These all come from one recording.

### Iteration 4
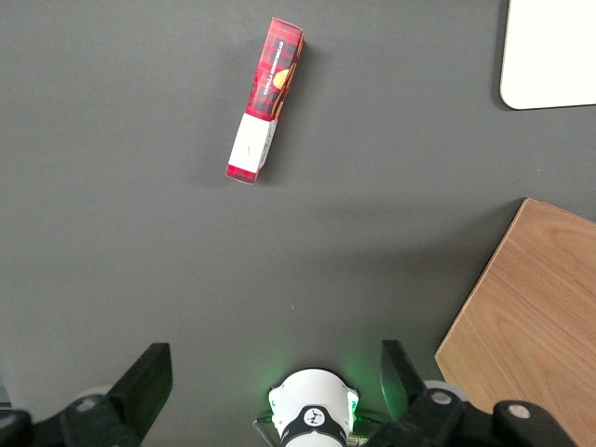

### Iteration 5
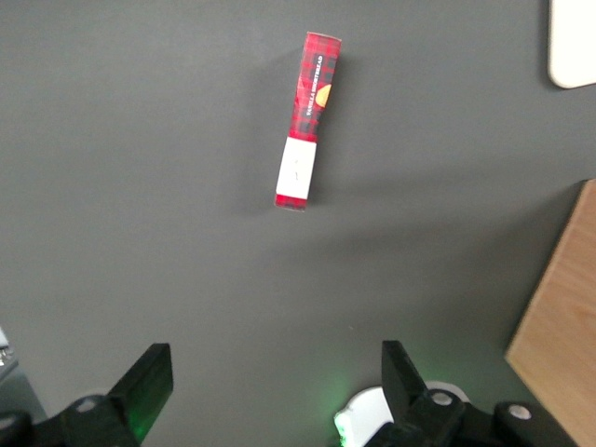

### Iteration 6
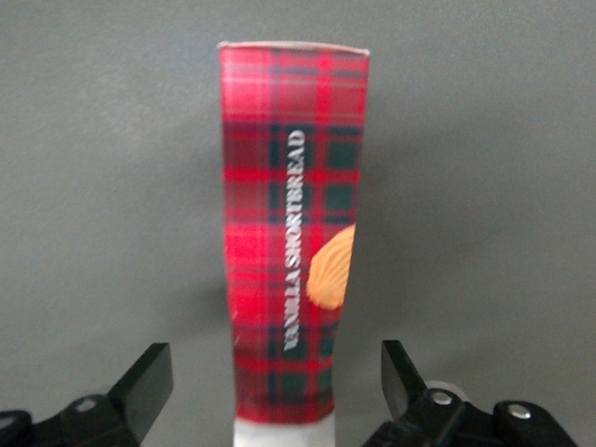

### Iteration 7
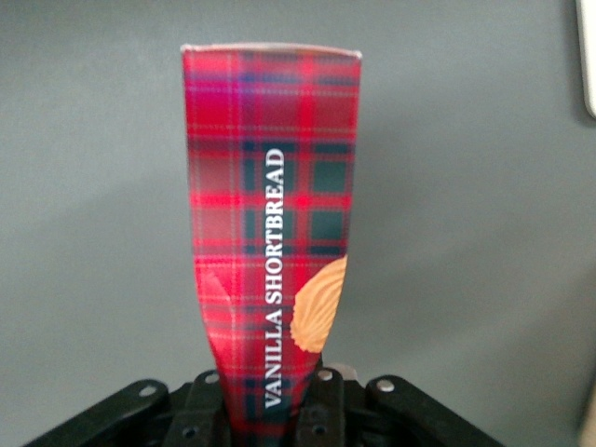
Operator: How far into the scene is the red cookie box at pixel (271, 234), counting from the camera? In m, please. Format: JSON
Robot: {"value_m": 0.092}
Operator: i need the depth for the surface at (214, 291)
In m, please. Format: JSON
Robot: {"value_m": 0.094}
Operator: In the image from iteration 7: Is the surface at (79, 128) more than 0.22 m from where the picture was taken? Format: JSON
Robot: {"value": true}
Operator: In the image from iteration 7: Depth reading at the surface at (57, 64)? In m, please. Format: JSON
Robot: {"value_m": 0.300}
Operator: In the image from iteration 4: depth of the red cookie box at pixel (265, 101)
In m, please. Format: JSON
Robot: {"value_m": 0.470}
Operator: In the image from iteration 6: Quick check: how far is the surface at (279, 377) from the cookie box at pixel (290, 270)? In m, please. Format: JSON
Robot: {"value_m": 0.038}
